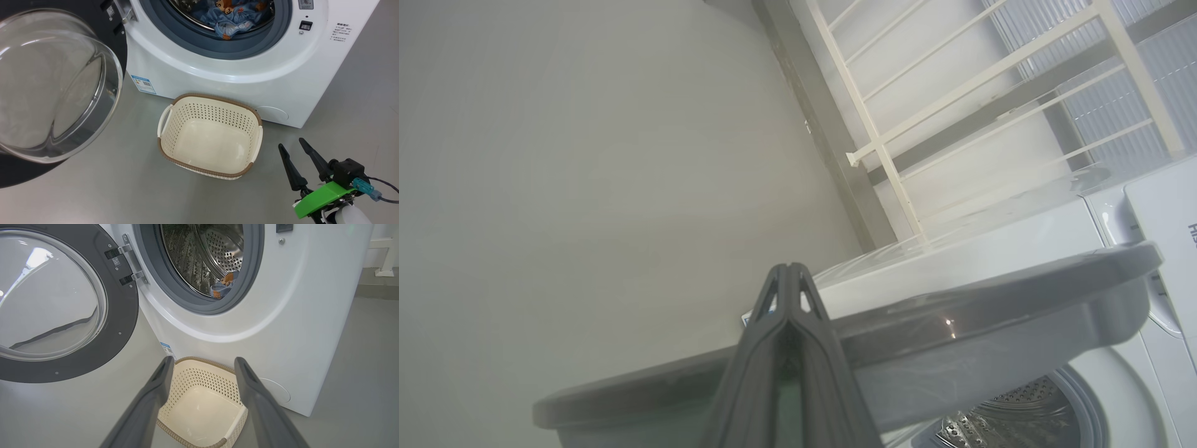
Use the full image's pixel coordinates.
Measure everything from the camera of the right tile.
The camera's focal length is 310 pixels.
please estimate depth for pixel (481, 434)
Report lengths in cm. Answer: 35.6cm
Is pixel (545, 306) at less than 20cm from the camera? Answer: no
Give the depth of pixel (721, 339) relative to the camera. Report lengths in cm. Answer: 65.8cm
